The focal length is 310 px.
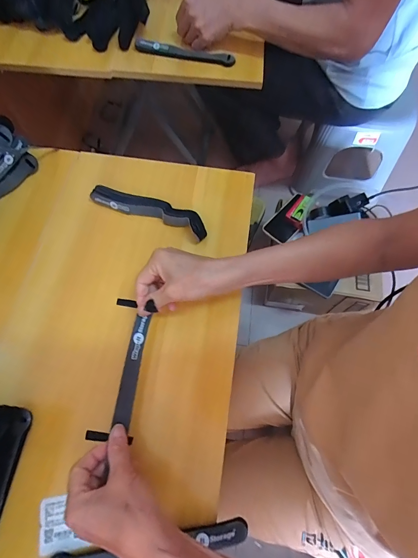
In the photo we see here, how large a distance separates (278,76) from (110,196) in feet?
1.65

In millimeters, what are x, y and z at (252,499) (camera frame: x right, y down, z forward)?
(60, 300, 419)

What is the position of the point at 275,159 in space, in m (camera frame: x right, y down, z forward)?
(0.232, -0.417, 1.072)

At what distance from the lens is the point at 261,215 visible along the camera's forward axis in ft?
3.50

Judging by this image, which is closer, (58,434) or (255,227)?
(58,434)

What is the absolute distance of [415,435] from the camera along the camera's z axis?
0.733 feet

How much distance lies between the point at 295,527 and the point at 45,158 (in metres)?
0.65

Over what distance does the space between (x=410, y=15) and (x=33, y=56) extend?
73.0cm

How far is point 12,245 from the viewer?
0.50 metres

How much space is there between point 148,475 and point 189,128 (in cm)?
110.9

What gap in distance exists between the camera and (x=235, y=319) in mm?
406

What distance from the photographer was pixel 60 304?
42.8cm

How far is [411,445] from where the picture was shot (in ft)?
0.74

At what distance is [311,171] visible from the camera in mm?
1112

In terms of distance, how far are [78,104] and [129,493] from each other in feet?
4.61

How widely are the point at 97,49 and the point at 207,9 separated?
231 millimetres

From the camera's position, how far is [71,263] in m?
0.45

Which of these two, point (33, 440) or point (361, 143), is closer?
point (33, 440)

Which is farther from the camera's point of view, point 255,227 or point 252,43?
point 255,227

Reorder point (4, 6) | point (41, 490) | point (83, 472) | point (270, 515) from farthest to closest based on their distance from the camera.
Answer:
point (4, 6), point (270, 515), point (41, 490), point (83, 472)

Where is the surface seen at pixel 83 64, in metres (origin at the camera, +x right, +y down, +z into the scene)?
(-0.249, -0.427, 0.610)

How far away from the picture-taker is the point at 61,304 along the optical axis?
1.406 ft

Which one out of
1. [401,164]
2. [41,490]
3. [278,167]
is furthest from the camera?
[401,164]
